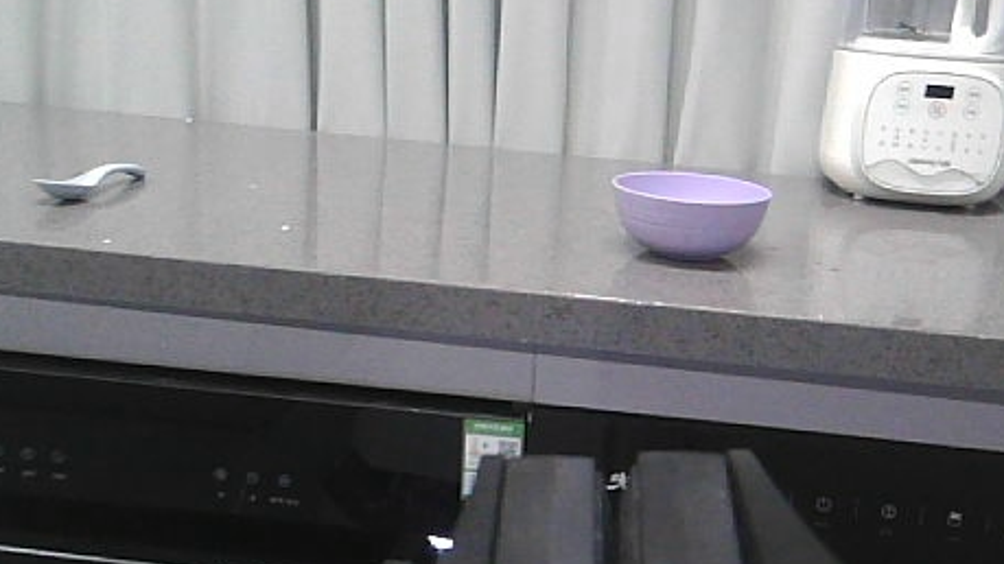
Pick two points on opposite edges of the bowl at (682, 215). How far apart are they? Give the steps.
Real size ≈ 11.5 cm
Opposite edges: (620, 215), (764, 215)
Apparent size = 764 - 620 = 144 px
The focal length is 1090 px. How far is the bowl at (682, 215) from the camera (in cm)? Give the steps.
Depth = focal length * real size / apparent size = 1090 * 11.5 / 144 = 87.0 cm
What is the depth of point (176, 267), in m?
0.793
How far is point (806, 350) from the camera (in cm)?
75.9
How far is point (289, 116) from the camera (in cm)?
142.1
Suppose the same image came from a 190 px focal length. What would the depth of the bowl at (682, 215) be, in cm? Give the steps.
Depth = focal length * real size / apparent size = 190 * 11.5 / 144 = 15.2 cm
